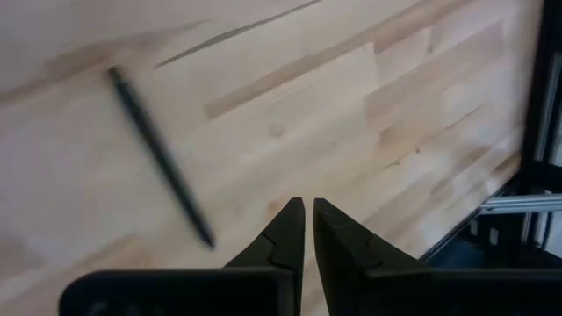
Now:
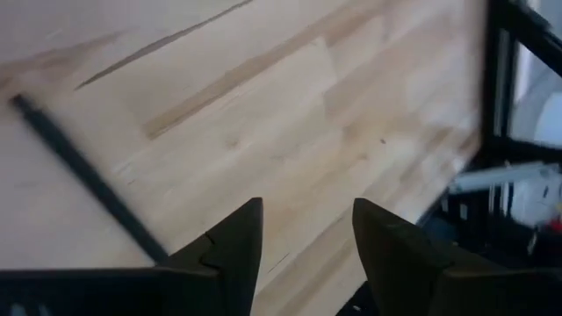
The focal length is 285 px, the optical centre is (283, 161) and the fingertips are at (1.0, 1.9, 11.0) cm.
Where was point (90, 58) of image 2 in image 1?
[170, 41]
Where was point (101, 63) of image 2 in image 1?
[179, 47]
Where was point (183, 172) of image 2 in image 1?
[232, 153]
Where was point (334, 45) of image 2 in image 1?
[381, 52]
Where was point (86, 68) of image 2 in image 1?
[166, 50]
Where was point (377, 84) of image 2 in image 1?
[417, 94]
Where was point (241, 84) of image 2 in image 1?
[294, 78]
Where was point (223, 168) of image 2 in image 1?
[266, 154]
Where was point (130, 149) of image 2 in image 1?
[192, 126]
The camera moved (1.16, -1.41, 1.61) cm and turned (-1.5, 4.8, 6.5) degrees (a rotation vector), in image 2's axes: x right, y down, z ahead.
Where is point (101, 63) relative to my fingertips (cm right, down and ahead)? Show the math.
Match in image 1: (179, 47)
Lens distortion: small
Corrected for the turn = (179, 47) rotated by (1.5, -4.8, -6.5) degrees = (136, 48)
Shift in x = 136 − 101 = 35 px
Pixels from centre = 136 − 283 = -147 px
Depth = (focal length × move right − pixels from centre × move ahead) ÷ shift = (285 × 1.16 − (-147) × 1.61) ÷ 35 = (330.6 − (-236.67)) ÷ 35 = 567.27 ÷ 35 = 16.2 cm
Right of the camera ≈ -10.5 cm
Down from the camera ≈ -5.6 cm
Offset = (right, down, depth) − fingertips = (-10.5, -5.6, 16.2) − (1.0, 1.9, 11.0) = (-11.5, -7.5, 5.2) cm
Between the fingers? no
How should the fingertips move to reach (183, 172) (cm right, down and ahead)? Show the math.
Match in image 1: (232, 153)
Lens distortion: small
Corrected for the turn = (232, 153) rotated by (1.5, -4.8, -6.5) degrees = (206, 153)
Shift in x = 206 − 183 = 23 px
Pixels from centre = 206 − 283 = -77 px
Depth = (focal length × move right − pixels from centre × move ahead) ÷ shift = (285 × 1.16 − (-77) × 1.61) ÷ 23 = (330.6 − (-123.97)) ÷ 23 = 454.57 ÷ 23 = 19.8 cm
Right of the camera = (x − centre x) × depth ÷ focal length = (183 − 283) × 19.8 ÷ 285 = -6.9 cm
Down from the camera = (y − centre y) × depth ÷ focal length = (172 − 161) × 19.8 ÷ 285 = 0.8 cm
Offset = (right, down, depth) − fingertips = (-6.9, 0.8, 19.8) − (1.0, 1.9, 11.0) = (-7.9, -1.1, 8.8) cm
Between the fingers? no
